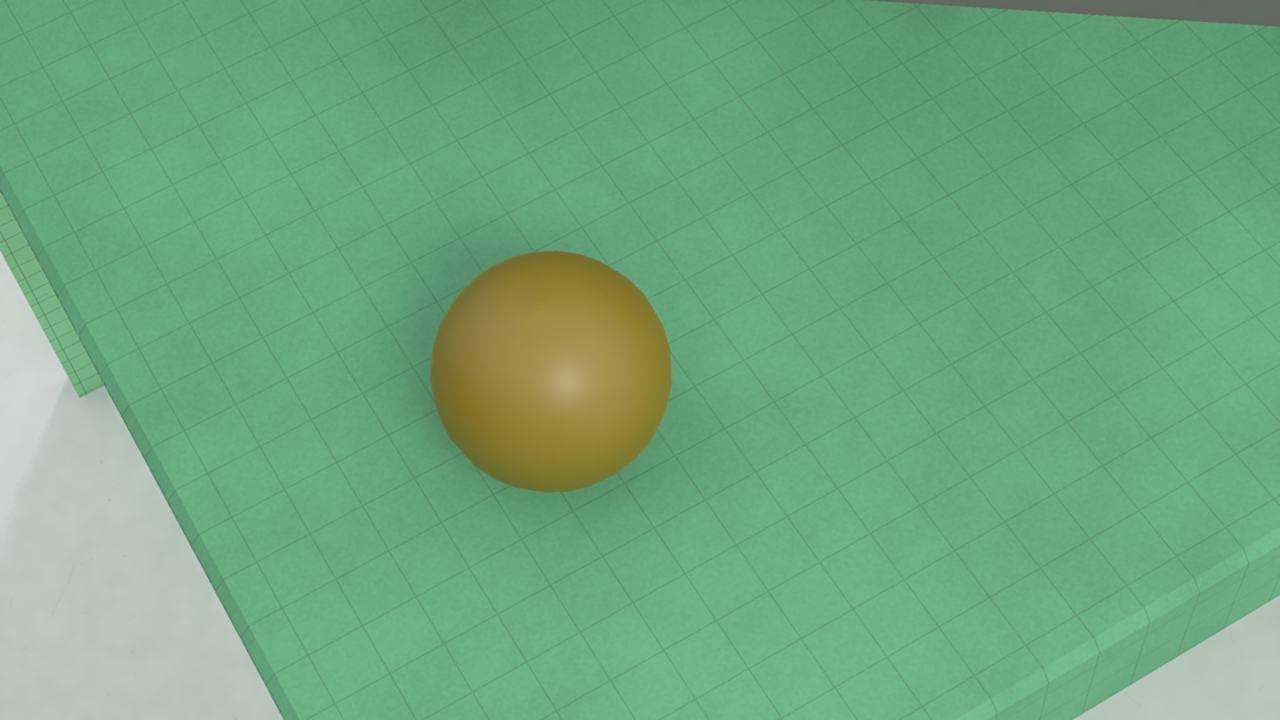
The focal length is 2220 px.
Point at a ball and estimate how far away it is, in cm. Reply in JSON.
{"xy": [551, 371], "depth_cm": 34.6}
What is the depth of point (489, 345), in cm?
34.9
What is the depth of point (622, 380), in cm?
35.0
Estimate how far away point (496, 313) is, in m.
0.351
